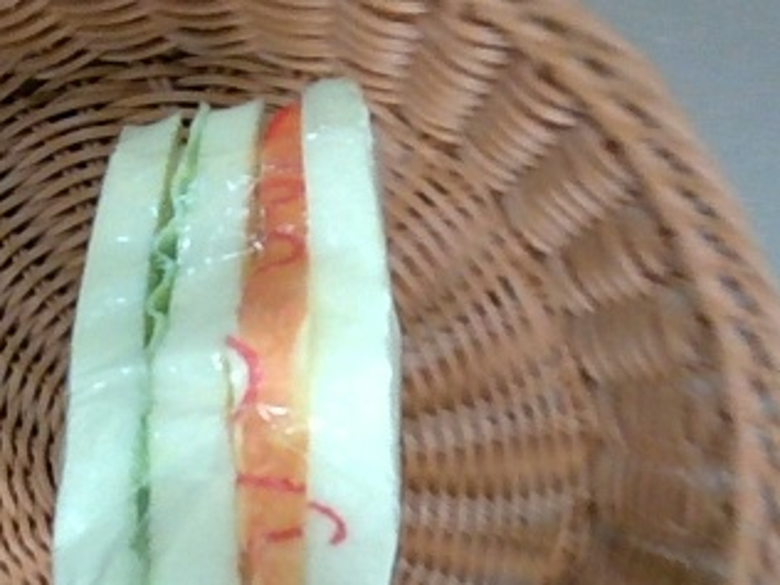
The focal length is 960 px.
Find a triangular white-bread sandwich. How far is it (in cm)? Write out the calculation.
Pixel: (225, 514)
Edge pixels: (58, 513), (398, 513)
Apparent size = 398 - 58 = 340 px
Real size: about 4.7 cm
Depth = focal length * real size / apparent size = 960 * 4.7 / 340 = 13.3 cm
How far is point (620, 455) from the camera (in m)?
0.246
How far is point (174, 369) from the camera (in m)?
0.134
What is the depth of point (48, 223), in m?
0.254
